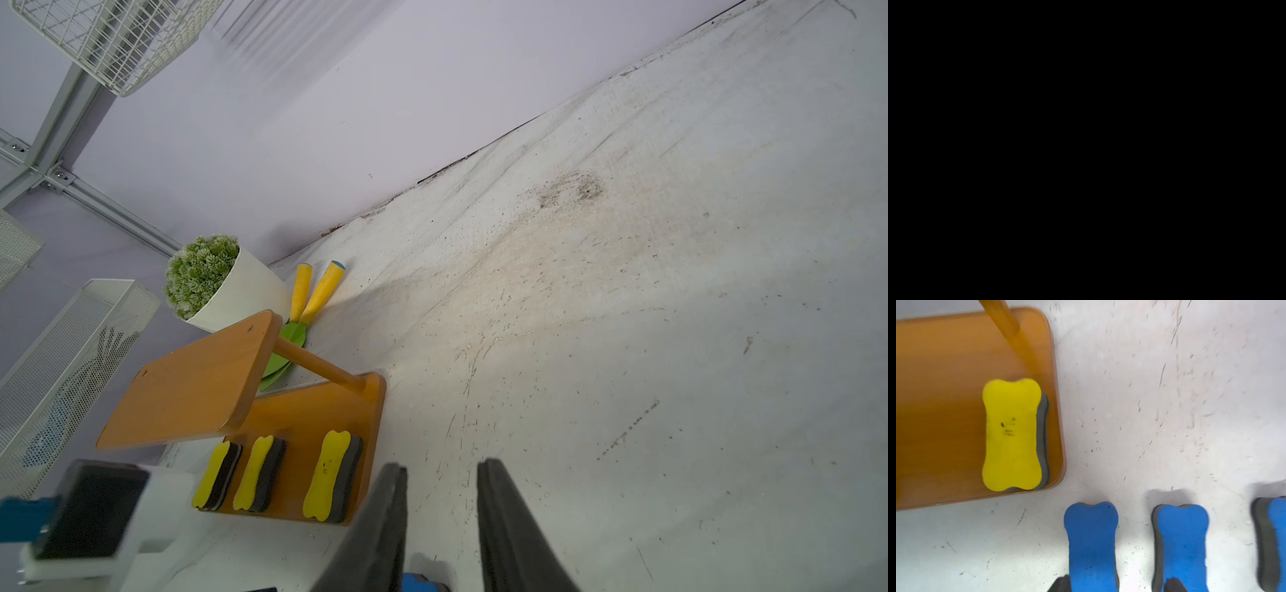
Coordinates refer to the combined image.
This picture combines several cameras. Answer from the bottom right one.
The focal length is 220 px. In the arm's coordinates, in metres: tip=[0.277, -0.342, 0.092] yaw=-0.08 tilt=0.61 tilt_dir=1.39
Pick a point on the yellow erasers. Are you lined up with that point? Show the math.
Yellow erasers: at (1011, 434)
Where the gripper would land, going straight down: (1114, 557)
Error right in the image: about -0.068 m
Error up in the image: about 0.077 m
Image right, in the arm's axes = (cos(yaw), sin(yaw)) = (cos(-0.08), sin(-0.08)) = (0.997, -0.080)
Image up, in the arm's axes = (-sin(yaw), cos(yaw)) = (0.080, 0.997)
Move = error right * image right + error up * image up = -0.068 * (0.997, -0.080) + 0.077 * (0.080, 0.997) = (-0.062, 0.082) m
Goal = tip + move = (0.277, -0.342) + (-0.062, 0.082) = (0.215, -0.260) m
Distance to move = sqrt((-0.062)^2 + 0.082^2) = 0.103 m
Lined up (within 0.02 m)? 0.103 >= 0.02, so no
